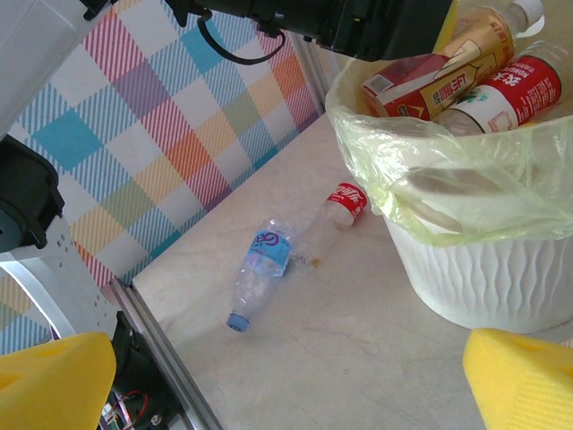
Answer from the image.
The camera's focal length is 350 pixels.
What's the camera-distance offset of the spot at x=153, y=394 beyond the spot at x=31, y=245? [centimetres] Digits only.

18.1

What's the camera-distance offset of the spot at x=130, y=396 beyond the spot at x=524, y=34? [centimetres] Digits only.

15.7

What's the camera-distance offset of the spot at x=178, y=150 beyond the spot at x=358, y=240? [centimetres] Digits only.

21.5

